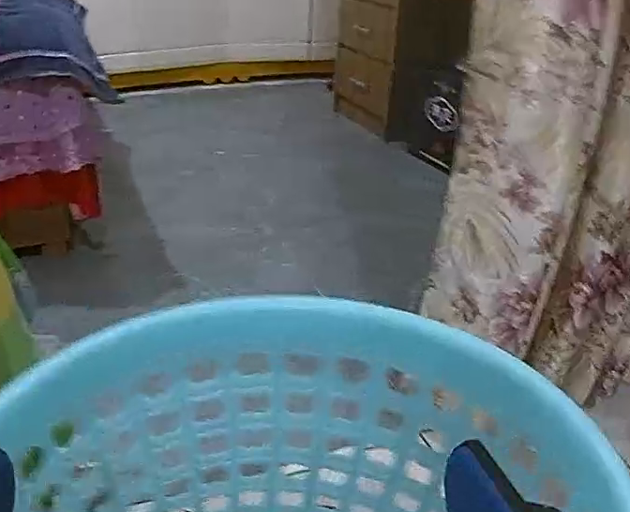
Input: I'd like to know how much farther the spot at pixel (475, 304) is than the spot at pixel (533, 155) from where the camera is. Give it in cm. Digits only.
Output: 10.8
Input: The blue basket at (581, 418) or the spot at pixel (478, 294), which one's closer?
Output: blue basket at (581, 418)
Input: Hey, which is nearer the camera, the spot at pixel (307, 399) or the spot at pixel (487, 337)?
Output: spot at pixel (307, 399)
Input: Does the spot at pixel (517, 40) lie farther from the camera than the spot at pixel (274, 212)? Return a boolean.
Output: false
